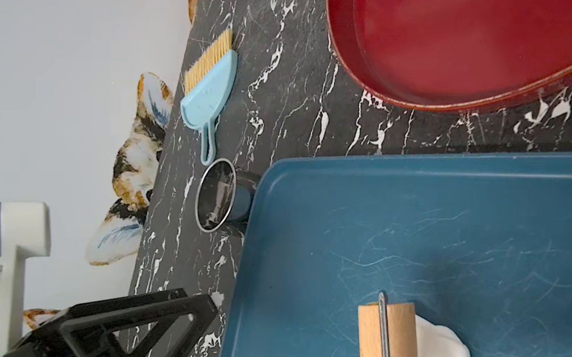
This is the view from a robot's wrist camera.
1. The spot at pixel (294,308) or the spot at pixel (545,103), farther from camera?
The spot at pixel (294,308).
2. How far away does the spot at pixel (518,202) sit from the point where this was shot?
19.5 cm.
3. Please report the distance between the lens and the spot at pixel (80,248).
64.8 cm.
4. Which one is more distant from the lens: the spot at pixel (270,336) or the spot at pixel (507,262)?
The spot at pixel (270,336).
5. What's the length of the vector from the spot at pixel (507,262) to the spot at pixel (72,108)?
63.7 cm.
